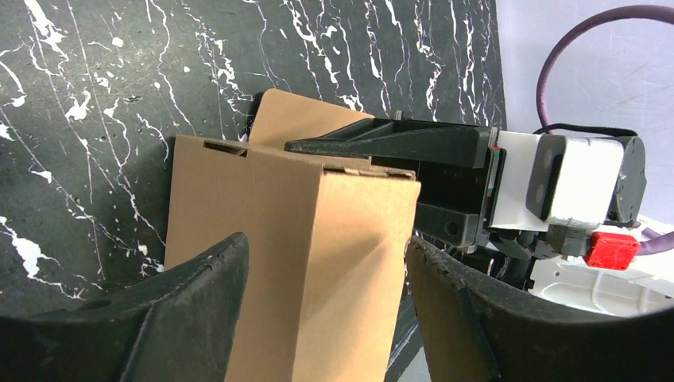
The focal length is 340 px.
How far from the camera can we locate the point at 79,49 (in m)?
0.225

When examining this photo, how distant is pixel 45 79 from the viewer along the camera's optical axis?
21.6cm

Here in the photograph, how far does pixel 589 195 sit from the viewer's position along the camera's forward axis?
0.159 meters

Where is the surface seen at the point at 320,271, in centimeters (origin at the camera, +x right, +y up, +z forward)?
(-0.4, -3.3, 14.9)

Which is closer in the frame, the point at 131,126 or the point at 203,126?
the point at 131,126

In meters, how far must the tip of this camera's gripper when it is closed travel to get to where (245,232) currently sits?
0.053

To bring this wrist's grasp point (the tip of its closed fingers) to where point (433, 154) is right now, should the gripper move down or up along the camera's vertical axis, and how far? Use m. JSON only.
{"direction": "up", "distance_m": 0.041}

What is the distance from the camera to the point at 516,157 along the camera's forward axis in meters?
0.196

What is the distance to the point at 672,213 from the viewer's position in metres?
0.611

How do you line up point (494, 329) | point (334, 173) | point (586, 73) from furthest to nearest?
1. point (586, 73)
2. point (334, 173)
3. point (494, 329)

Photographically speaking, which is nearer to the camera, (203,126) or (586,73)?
(203,126)

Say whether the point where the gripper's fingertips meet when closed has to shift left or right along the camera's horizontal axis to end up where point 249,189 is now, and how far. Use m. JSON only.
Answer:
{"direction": "left", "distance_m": 0.040}

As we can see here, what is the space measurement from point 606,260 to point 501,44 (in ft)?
1.946

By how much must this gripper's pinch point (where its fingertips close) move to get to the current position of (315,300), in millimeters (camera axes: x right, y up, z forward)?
(-4, -29, 1)

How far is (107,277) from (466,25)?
580 millimetres

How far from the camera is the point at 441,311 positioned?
99mm

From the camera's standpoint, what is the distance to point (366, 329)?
0.576 feet

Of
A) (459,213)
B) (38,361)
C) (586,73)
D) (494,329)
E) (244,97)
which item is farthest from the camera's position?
(586,73)

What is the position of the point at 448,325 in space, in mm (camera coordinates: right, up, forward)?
(32, -36, 93)

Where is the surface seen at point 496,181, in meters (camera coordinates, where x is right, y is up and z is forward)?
(0.097, 0.007, 0.201)

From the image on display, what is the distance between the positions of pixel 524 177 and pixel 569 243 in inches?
1.82

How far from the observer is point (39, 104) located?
215 mm

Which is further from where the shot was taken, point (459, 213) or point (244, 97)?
point (244, 97)

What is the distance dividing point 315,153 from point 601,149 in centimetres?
14.8

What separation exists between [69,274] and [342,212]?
0.705 ft

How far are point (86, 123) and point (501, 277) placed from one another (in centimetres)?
57.7

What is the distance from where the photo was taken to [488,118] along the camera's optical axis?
2.097 ft
